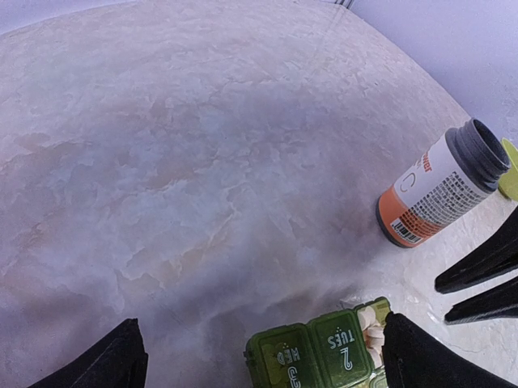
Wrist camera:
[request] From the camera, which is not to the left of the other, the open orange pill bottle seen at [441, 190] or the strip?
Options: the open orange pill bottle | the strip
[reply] the open orange pill bottle
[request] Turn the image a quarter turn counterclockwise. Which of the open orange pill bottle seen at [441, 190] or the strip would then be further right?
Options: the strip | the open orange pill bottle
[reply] the strip
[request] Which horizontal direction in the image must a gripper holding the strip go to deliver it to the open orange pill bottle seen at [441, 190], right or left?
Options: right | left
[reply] right
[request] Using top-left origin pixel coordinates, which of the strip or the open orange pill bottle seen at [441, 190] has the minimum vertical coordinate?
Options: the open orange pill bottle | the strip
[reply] the open orange pill bottle
